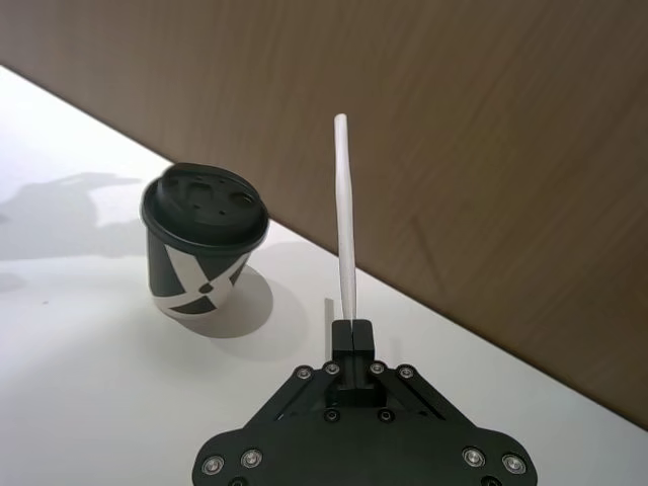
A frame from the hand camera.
the cup at (204,213), width
I need it in millimetres. Answer in a sentence.
Answer:
The width across the cup at (204,213) works out to 79 mm.
